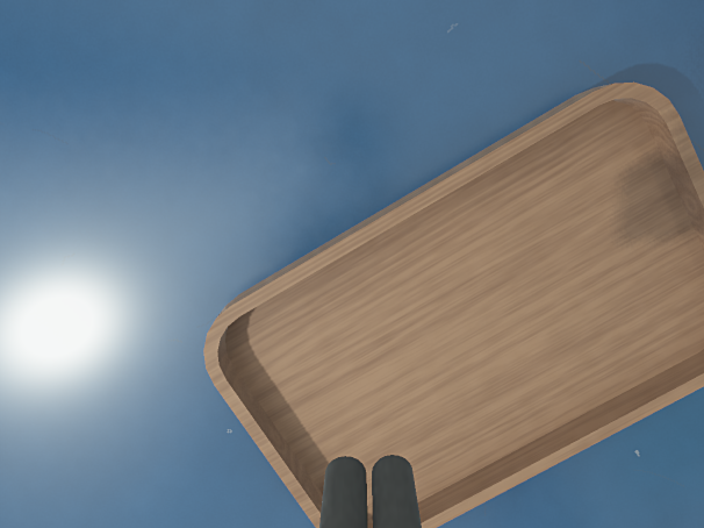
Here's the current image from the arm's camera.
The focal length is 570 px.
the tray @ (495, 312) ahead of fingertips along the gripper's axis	111 mm.
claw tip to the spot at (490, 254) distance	124 mm.
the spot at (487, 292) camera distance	219 mm.
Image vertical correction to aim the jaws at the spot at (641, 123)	Up.
